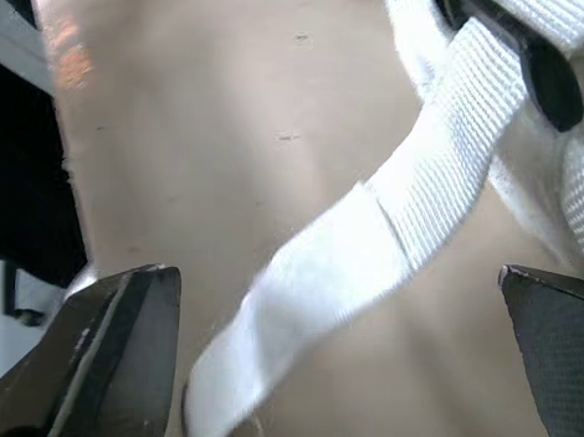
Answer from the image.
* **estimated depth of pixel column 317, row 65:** 7 inches.
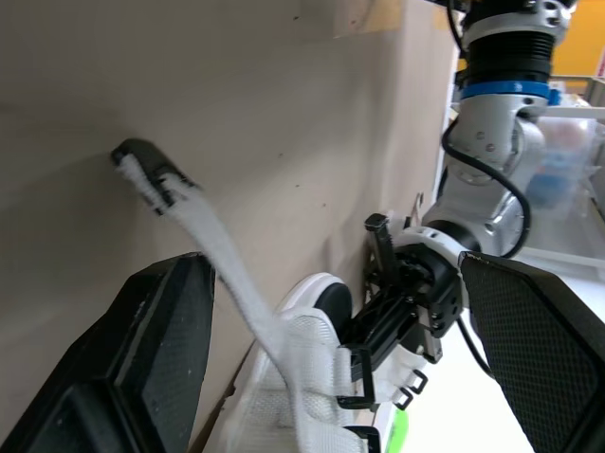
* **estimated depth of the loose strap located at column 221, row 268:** 4 inches.
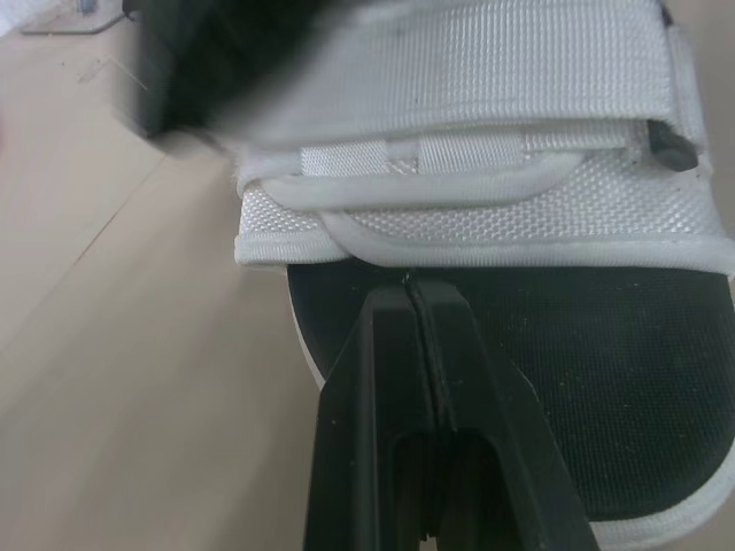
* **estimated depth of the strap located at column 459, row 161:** 4 inches.
